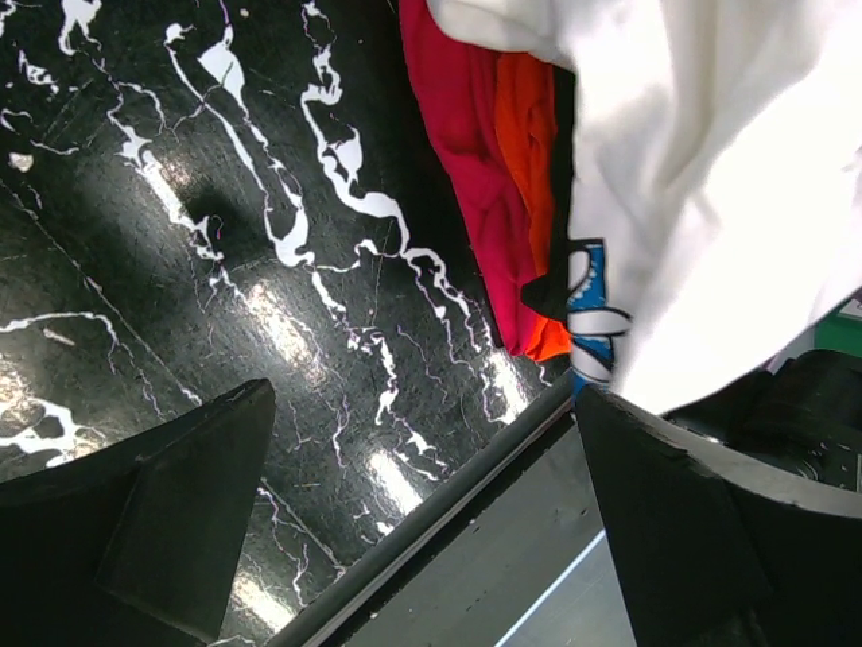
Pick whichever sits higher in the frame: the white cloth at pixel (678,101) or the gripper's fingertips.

the white cloth at pixel (678,101)

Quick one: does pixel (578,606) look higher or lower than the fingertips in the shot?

lower

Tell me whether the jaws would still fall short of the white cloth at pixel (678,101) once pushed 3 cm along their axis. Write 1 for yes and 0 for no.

1

